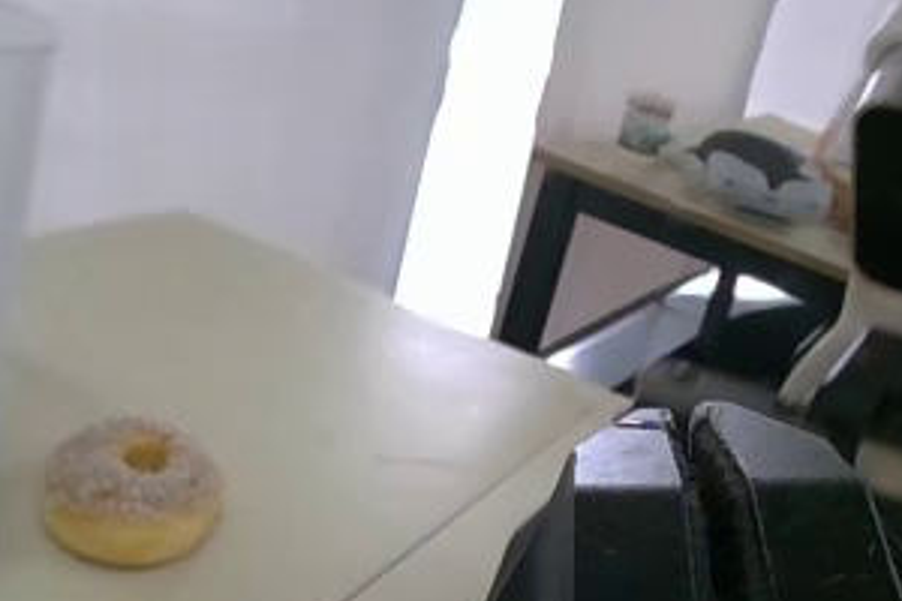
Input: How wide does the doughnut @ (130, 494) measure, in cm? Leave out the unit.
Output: 7.4
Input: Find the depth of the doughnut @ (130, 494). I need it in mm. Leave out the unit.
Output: 491
